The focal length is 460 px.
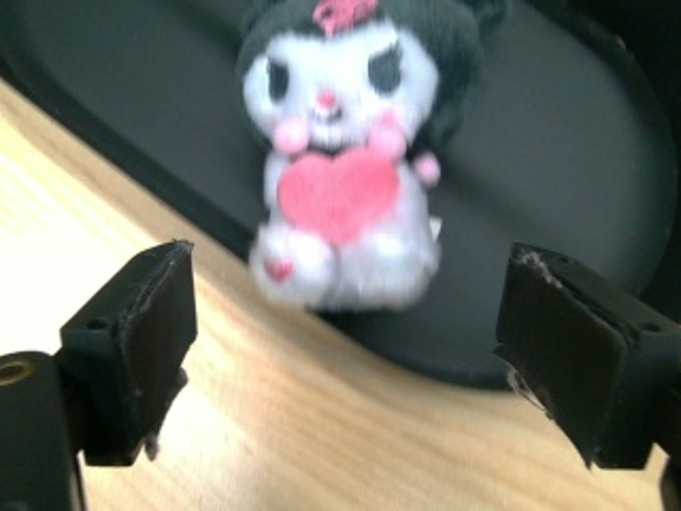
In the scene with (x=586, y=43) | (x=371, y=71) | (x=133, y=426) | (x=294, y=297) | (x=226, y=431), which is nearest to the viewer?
(x=133, y=426)

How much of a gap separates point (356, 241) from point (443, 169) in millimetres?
71

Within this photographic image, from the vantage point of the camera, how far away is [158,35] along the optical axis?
6.89 inches

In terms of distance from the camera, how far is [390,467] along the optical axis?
0.162 m

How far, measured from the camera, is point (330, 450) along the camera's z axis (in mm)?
162

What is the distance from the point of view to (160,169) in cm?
17.1

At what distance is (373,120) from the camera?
0.105 metres

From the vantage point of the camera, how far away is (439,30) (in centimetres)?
10.4

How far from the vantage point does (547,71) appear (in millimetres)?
181

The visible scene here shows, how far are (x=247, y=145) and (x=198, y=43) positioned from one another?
0.045 metres

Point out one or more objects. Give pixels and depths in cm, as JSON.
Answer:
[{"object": "plush", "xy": [343, 160], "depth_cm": 10.6}, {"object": "tray", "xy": [73, 96], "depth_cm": 17.3}]

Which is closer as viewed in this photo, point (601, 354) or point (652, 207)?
point (601, 354)

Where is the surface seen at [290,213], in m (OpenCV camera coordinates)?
(-0.013, -0.011, 0.122)

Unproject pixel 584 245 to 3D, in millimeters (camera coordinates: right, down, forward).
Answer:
(88, -4, 174)

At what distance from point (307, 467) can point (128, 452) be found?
0.341 feet

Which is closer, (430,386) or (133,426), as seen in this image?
(133,426)

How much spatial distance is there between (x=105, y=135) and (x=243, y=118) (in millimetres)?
54

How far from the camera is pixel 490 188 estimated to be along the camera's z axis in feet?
0.574
